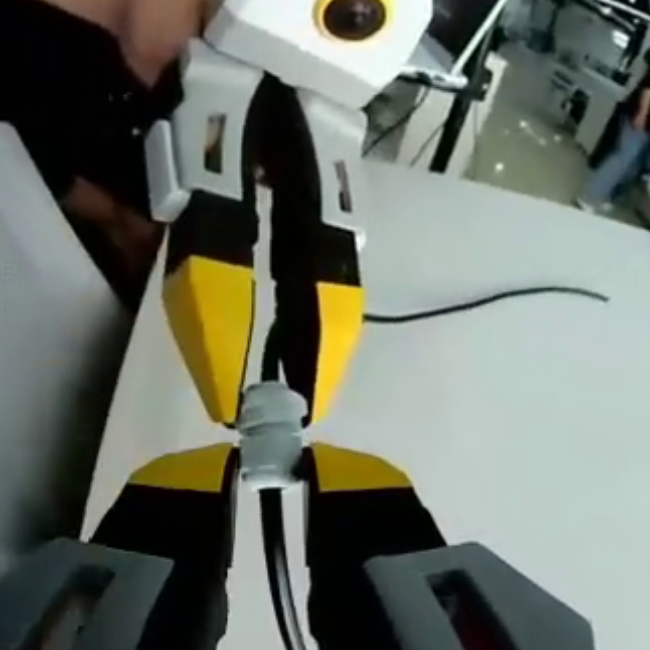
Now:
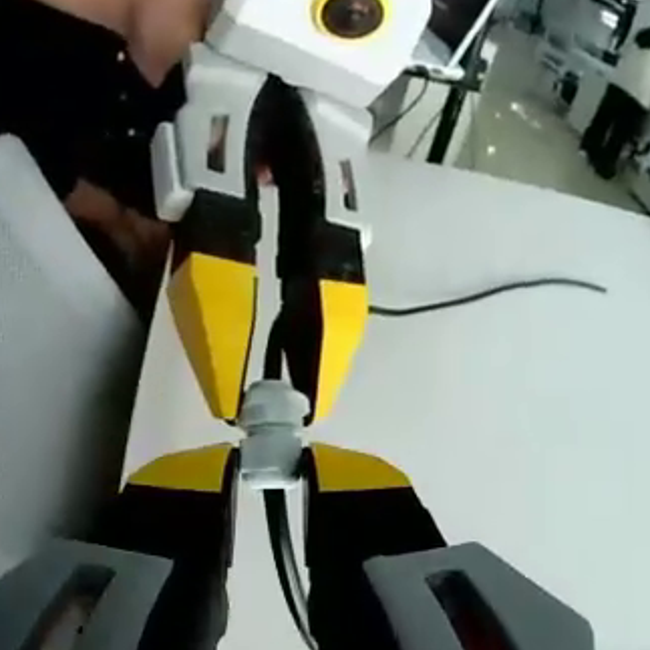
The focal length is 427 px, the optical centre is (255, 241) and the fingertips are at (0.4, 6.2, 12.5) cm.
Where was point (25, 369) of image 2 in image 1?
[6, 358]
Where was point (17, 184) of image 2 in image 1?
[8, 172]
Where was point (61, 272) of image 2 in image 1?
[49, 264]
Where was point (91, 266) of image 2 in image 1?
[80, 259]
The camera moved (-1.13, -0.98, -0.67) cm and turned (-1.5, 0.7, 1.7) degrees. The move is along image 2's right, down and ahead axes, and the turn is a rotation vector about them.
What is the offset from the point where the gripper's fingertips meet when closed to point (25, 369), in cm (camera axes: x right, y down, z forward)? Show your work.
Same point in image 1: (6, 358)
Lens distortion: too large to triangulate
Depth ≈ 26.7 cm
Right of the camera ≈ -16.7 cm
Down from the camera ≈ 9.2 cm
Offset = (right, down, depth) - fingertips = (-16.7, 9.2, 26.7) - (0.4, 6.2, 12.5) = (-17.1, 3.0, 14.2) cm
Would closing now pinch that exact spot? no
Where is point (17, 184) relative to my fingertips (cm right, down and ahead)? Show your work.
Same point in image 1: (8, 172)
Lens distortion: too large to triangulate
Depth ≈ 26.9 cm
Right of the camera ≈ -17.0 cm
Down from the camera ≈ -4.1 cm
Offset = (right, down, depth) - fingertips = (-17.0, -4.1, 26.9) - (0.4, 6.2, 12.5) = (-17.4, -10.3, 14.4) cm
Would closing now pinch that exact spot? no
